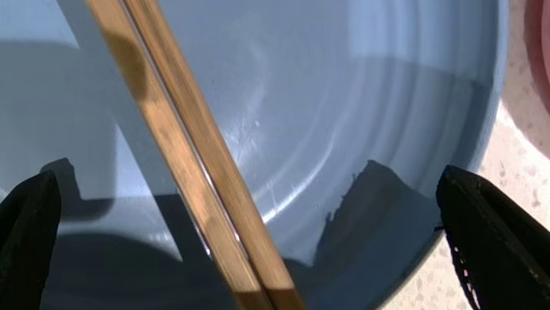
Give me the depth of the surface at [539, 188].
roughly 182 mm
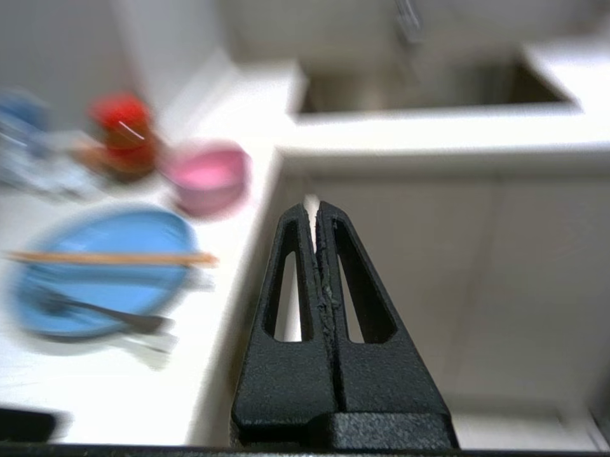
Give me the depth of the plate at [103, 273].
roughly 469 mm
